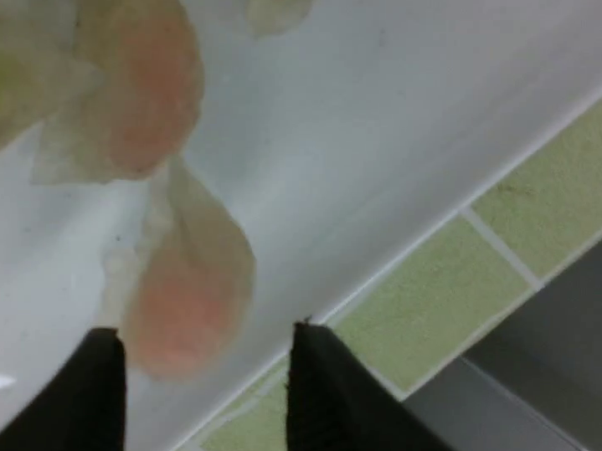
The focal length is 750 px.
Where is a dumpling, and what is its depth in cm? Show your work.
Pixel: (111, 138)
Edges: (83, 56), (203, 80)
Size in the image = √((203 − 83)² + (80 − 56)²) = 122 px
True size ≈ 2.1 cm
Depth = focal length × true size ÷ size in the image = 750 × 2.1 ÷ 122 = 12.9 cm
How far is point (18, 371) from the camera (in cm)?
16.9
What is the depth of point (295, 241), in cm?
16.9
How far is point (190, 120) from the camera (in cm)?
13.6
